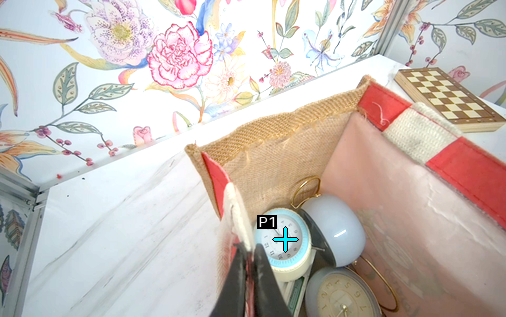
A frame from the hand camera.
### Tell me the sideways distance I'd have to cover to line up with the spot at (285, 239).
1.9 inches right.

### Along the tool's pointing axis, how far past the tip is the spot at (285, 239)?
4.2 inches.

